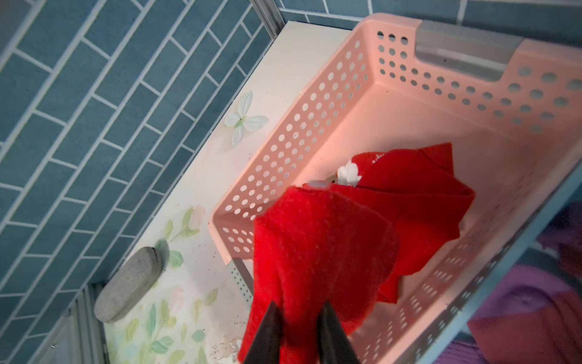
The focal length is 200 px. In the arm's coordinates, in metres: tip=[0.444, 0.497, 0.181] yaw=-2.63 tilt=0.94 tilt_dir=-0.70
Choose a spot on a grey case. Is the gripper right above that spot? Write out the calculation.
Grey case: pixel (129, 287)
Going straight down, the gripper lands at: (294, 305)
Error right in the image ≈ -0.389 m
Error up in the image ≈ -0.004 m
Image right, in the arm's axes = (cos(yaw), sin(yaw)) = (cos(-2.63), sin(-2.63)) = (-0.872, -0.490)
Image up, in the arm's axes = (-sin(yaw), cos(yaw)) = (0.490, -0.872)
Move = error right × image right + error up × image up = -0.389 × (-0.872, -0.490) + (-0.004) × (0.490, -0.872) = (0.337, 0.194) m
Target = tip + move = (0.444, 0.497) + (0.337, 0.194) = (0.781, 0.691) m
Length of the move = √(0.337² + 0.194²) = 0.389 m
Lined up (within 0.02 m)? 0.389 ≥ 0.02, so no
